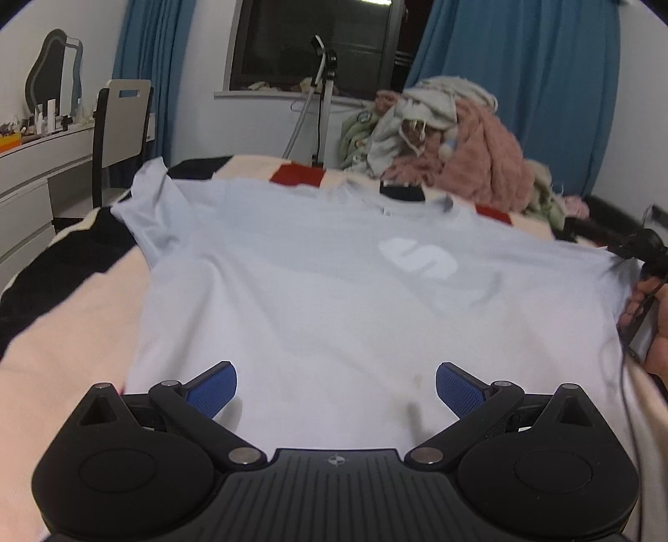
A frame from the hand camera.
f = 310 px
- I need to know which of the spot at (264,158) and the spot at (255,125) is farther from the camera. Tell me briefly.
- The spot at (255,125) is further away.
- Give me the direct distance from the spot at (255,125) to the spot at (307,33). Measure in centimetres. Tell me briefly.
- roughly 65.8 centimeters
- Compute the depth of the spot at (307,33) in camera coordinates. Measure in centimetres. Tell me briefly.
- Looks like 131.9 centimeters.
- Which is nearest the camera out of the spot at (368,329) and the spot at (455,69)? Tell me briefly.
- The spot at (368,329), by the look of it.
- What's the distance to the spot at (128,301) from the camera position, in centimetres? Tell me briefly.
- The depth is 22.2 centimeters.
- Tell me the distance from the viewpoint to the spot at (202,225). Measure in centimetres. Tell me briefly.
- That's 32.1 centimeters.
